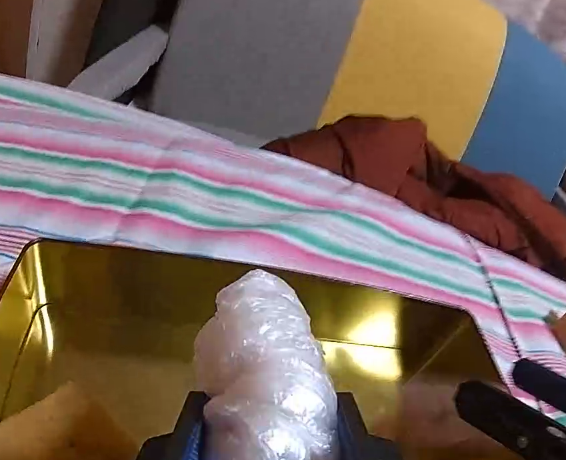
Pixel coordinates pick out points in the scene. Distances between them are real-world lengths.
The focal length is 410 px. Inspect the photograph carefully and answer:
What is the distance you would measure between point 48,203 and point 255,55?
2.251ft

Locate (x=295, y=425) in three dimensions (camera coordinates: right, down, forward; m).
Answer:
(0.003, 0.048, 0.093)

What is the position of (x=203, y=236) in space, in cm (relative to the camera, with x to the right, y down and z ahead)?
(-5.9, 0.4, 30.0)

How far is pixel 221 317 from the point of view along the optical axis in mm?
126

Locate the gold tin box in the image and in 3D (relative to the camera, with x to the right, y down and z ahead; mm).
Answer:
(159,289), at (-68, 31, 215)

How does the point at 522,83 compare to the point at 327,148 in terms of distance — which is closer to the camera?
the point at 327,148

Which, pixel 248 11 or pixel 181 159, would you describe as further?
pixel 248 11

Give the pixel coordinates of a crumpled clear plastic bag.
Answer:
(265, 395)

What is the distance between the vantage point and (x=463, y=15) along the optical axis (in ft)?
2.742

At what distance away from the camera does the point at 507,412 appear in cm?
13.1

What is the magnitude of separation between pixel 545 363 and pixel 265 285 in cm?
35.1

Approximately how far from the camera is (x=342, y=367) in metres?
0.244

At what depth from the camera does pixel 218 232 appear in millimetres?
307

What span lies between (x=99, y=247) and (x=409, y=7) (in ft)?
2.971

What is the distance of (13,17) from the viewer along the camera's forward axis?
0.847m

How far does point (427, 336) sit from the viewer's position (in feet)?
0.852

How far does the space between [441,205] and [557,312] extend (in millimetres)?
226

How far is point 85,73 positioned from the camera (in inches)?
21.04

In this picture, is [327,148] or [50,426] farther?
[327,148]
